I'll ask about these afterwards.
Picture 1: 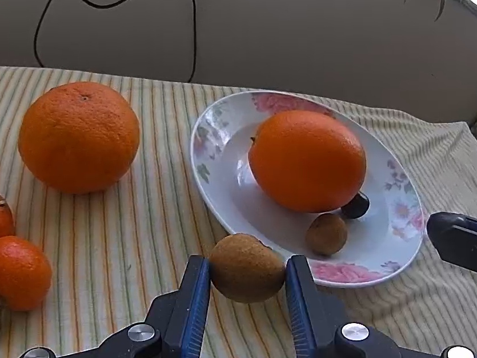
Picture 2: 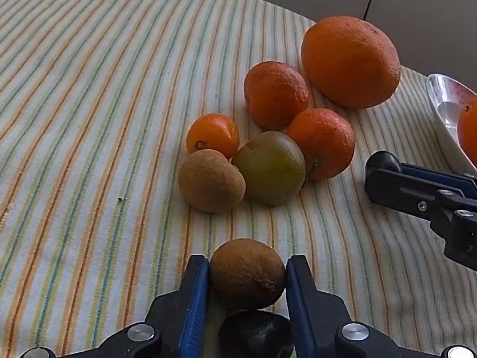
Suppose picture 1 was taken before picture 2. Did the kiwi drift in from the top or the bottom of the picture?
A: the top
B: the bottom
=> B: the bottom
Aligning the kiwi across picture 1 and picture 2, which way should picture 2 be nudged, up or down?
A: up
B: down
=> B: down
